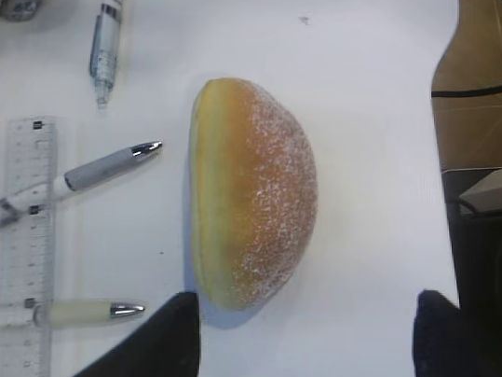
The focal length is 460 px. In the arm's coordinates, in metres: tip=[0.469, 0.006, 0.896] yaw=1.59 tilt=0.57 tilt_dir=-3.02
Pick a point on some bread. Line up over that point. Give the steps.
Bread: pixel (250, 192)
Spot straight below the gripper: (319, 310)
Gap right in the image ~ -0.029 m
Gap up in the image ~ 0.053 m
Image right, in the arm's axes = (cos(yaw), sin(yaw)) = (cos(1.59), sin(1.59)) = (-0.019, 1.000)
Image up, in the arm's axes = (-sin(yaw), cos(yaw)) = (-1.000, -0.019)
Move = gap right * image right + gap up * image up = -0.029 * (-0.019, 1.000) + 0.053 * (-1.000, -0.019) = (-0.052, -0.030) m
New position = tip + move = (0.469, 0.006) + (-0.052, -0.030) = (0.417, -0.024) m
Distance to move = sqrt((-0.052)**2 + (-0.030)**2) = 0.060 m
Already lined up (within 0.02 m)? 0.060 >= 0.02, so no
